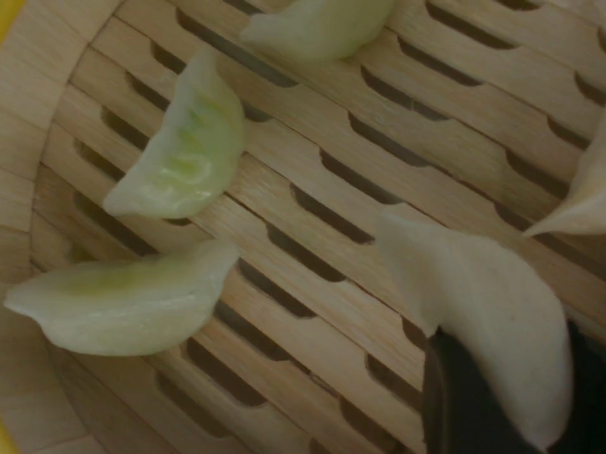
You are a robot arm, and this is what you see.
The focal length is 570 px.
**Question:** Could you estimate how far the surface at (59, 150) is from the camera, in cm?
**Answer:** About 18.7 centimeters.

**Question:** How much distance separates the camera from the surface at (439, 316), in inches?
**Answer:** About 4.5 inches.

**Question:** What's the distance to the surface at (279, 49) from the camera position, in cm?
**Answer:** About 16.9 centimeters.

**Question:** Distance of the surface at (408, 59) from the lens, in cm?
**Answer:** About 16.4 centimeters.

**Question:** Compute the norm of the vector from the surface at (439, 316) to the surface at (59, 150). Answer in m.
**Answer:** About 0.136 meters.

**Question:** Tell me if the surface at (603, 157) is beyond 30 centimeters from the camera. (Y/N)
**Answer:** N.

